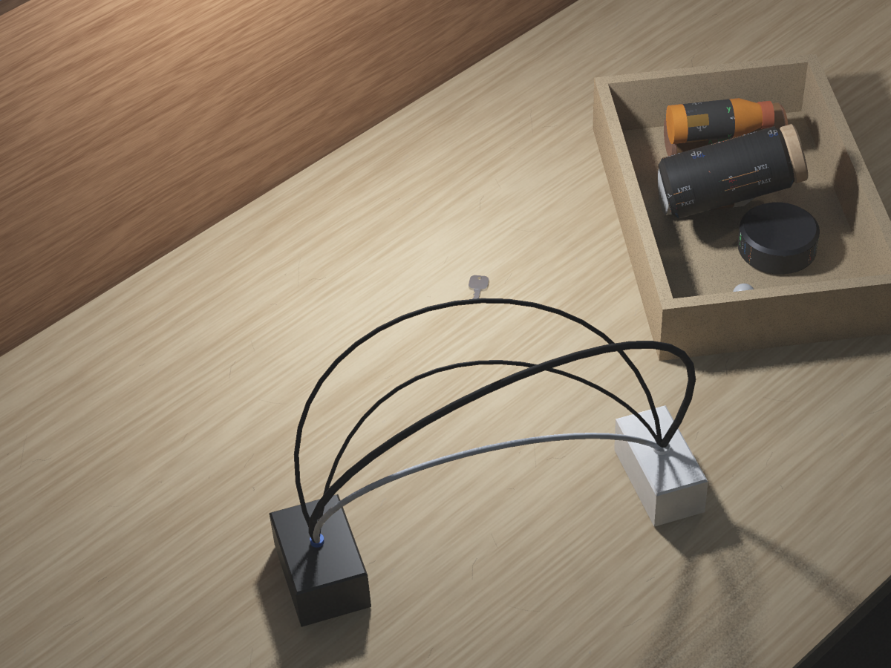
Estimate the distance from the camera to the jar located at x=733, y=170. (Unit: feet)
6.1 feet
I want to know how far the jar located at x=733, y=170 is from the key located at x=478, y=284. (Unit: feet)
1.0 feet
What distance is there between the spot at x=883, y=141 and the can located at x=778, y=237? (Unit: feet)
0.8 feet
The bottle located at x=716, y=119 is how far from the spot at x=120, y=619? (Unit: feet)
2.8 feet
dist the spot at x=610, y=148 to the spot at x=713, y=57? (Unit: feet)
0.9 feet
